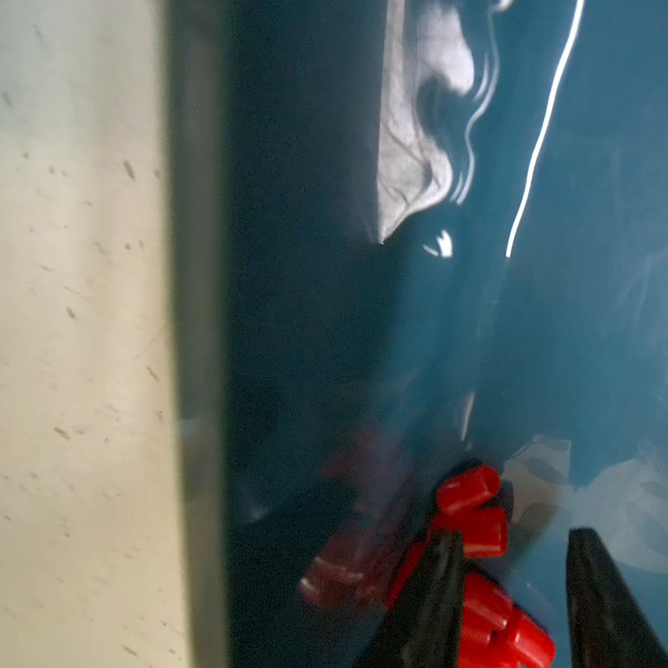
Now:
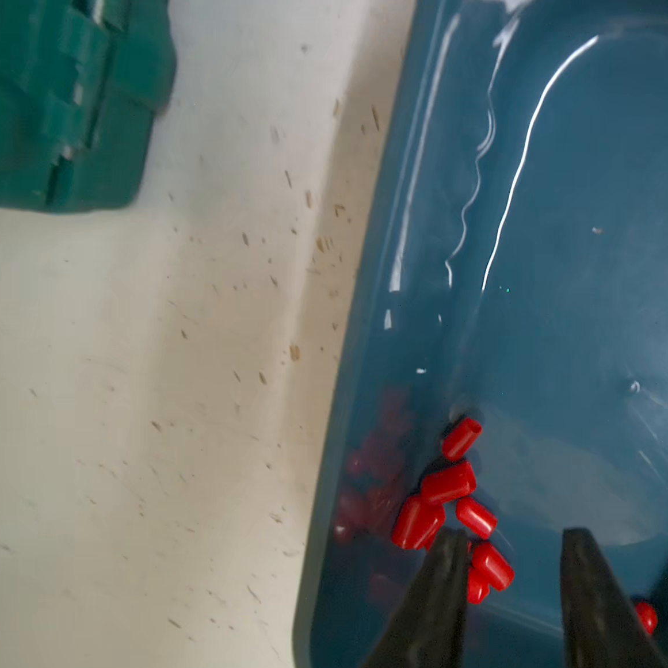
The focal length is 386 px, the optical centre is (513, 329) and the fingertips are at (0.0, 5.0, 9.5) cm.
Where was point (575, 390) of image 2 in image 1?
[651, 418]
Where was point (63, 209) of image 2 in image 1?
out of view
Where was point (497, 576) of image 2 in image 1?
[530, 656]
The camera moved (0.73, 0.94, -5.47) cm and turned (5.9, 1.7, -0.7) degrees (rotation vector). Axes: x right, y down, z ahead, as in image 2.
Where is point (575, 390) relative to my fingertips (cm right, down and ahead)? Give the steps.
In image 1: (651, 418)
Lens distortion: small
Without the rotation = (651, 418) rotated by (-5.9, -1.7, 0.7) degrees = (641, 462)
Shift in y = 462 − 390 = 72 px
Pixels from centre = 462 − 329 = 133 px
Depth = (focal length × move down − pixels from centre × move ahead) / shift = (386 × 0.94 − 133 × (-5.47)) / 72 = (362.84 − (-727.51)) / 72 = 1090.35 / 72 = 15.1 cm
Right of the camera ≈ 2.4 cm
Down from the camera ≈ 2.2 cm
Offset = (right, down, depth) − fingertips = (2.4, 2.2, 15.1) − (0.0, 5.0, 9.5) = (2.4, -2.8, 5.6) cm
Between the fingers? no
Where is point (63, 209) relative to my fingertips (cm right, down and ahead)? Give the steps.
In image 1: out of view, so can't triangulate
Depth ≈ 13.1 cm
Right of the camera ≈ -15.4 cm
Down from the camera ≈ -3.8 cm
Offset = (right, down, depth) − fingertips = (-15.4, -3.8, 13.1) − (0.0, 5.0, 9.5) = (-15.4, -8.8, 3.6) cm
Between the fingers? no
